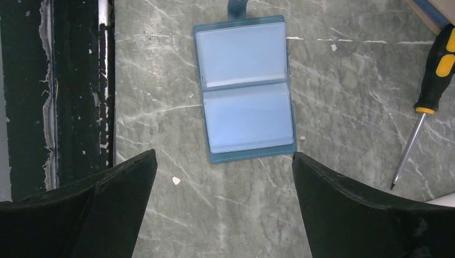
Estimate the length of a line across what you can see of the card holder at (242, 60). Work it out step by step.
Physical span ≈ 10.1 cm
Edge pixels: (201, 84), (288, 73)
Span in pixels = sqrt((288 - 201)^2 + (84 - 73)^2) = 88 px
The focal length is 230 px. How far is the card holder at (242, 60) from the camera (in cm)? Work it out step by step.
Depth = focal length * physical span / span in pixels = 230 * 10.1 / 88 = 26.4 cm
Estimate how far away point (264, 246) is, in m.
0.29
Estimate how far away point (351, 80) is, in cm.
27.5
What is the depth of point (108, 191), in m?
0.09
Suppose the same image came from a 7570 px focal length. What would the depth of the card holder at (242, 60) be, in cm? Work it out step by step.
Depth = focal length * physical span / span in pixels = 7570 * 10.1 / 88 = 868.8 cm
